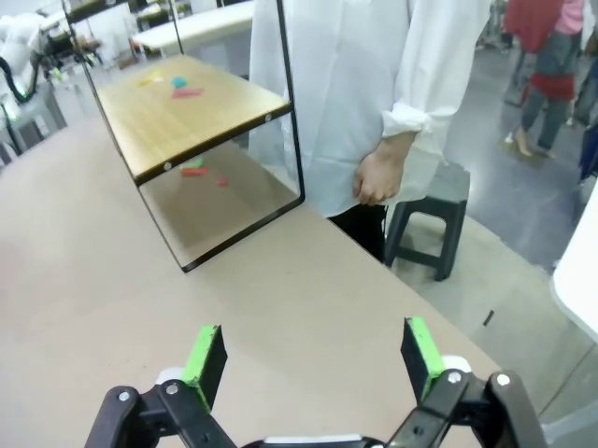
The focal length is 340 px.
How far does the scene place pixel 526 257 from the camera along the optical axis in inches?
53.53

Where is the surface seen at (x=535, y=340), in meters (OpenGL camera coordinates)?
(0.969, -0.441, -1.090)

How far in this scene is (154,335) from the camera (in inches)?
14.73

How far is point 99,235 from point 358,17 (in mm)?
549

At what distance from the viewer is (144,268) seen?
0.45 meters

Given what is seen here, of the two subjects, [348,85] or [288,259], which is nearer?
[288,259]

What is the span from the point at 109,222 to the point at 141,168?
0.851 feet

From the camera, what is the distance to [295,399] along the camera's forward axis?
0.32 m

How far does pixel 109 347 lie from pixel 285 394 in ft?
0.76

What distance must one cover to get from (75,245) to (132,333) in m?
0.24

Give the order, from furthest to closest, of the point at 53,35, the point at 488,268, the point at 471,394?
the point at 488,268 → the point at 53,35 → the point at 471,394

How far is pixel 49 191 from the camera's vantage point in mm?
618

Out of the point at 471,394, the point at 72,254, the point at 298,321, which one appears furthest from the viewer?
the point at 72,254

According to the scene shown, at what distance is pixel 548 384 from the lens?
0.96 metres

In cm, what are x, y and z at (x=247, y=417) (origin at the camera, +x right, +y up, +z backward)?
(-5.3, -18.8, -30.4)

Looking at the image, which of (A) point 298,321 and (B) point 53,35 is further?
(B) point 53,35

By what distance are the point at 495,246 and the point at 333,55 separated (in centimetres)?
133.1

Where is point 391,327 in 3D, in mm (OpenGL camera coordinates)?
(104, -107, -361)

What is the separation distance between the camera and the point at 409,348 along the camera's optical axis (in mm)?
124

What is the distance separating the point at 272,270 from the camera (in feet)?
1.41

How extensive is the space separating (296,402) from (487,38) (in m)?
4.84

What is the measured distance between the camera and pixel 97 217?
1.751 feet

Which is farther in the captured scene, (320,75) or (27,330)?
(320,75)
